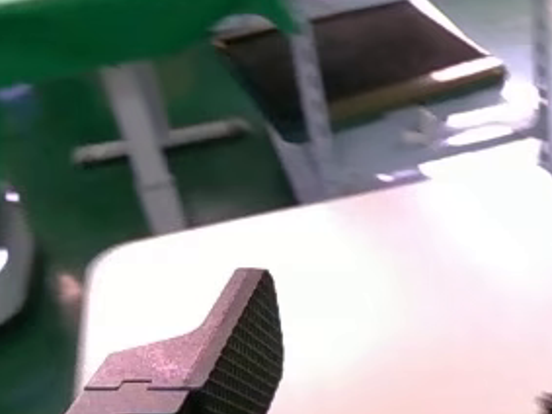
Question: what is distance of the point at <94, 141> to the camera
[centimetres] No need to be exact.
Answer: 271 cm

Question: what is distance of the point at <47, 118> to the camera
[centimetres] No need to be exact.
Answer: 289 cm

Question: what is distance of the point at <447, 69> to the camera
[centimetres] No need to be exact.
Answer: 189 cm

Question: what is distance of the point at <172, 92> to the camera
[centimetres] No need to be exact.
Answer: 294 cm

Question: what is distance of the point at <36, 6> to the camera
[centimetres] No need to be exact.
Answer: 134 cm

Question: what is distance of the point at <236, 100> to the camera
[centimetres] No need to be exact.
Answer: 282 cm

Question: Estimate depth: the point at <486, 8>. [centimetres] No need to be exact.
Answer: 304 cm

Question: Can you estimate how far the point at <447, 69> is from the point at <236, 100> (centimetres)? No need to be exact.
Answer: 104 cm

